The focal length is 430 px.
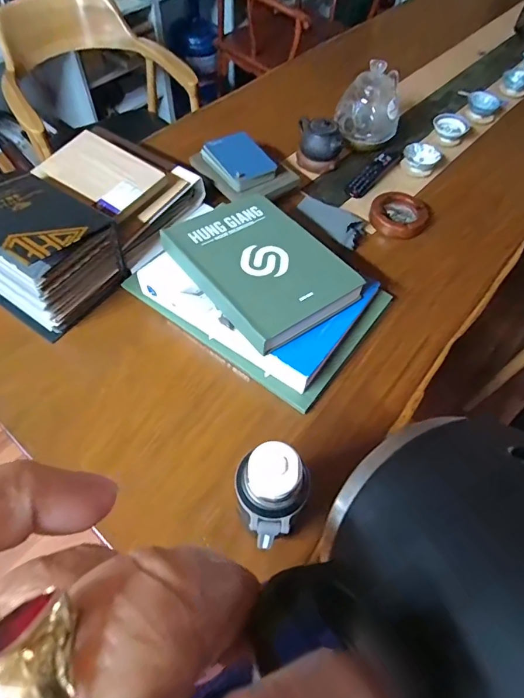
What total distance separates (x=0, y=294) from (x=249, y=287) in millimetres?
452

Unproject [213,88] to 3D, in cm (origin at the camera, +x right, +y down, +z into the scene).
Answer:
(-24.5, -130.6, 217.2)

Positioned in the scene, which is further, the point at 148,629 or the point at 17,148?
the point at 17,148

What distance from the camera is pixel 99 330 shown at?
761mm

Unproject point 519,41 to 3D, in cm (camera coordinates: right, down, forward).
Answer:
(77.0, -92.0, 129.8)

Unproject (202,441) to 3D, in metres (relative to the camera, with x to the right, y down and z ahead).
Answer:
(-0.091, 0.142, 0.662)

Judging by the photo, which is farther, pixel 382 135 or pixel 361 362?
pixel 382 135

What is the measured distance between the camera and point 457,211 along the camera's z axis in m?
0.914

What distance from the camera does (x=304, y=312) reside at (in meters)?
0.670

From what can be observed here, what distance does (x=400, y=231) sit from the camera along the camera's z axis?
2.894 feet

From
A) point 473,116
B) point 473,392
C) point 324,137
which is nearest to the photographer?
point 324,137

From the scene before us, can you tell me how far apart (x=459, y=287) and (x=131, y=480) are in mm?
697

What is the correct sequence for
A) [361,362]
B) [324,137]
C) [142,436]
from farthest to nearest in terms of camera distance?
[324,137] → [361,362] → [142,436]

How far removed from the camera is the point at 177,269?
2.436 ft

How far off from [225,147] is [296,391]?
21.73 inches

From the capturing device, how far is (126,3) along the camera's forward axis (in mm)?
1669

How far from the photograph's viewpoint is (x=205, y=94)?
2.188 meters

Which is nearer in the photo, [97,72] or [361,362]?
[361,362]

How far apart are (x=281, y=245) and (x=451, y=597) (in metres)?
0.709

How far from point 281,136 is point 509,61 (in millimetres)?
691

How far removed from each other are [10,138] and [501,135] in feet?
6.066

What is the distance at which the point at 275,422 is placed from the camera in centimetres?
67.1

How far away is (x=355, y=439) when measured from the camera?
2.175 ft
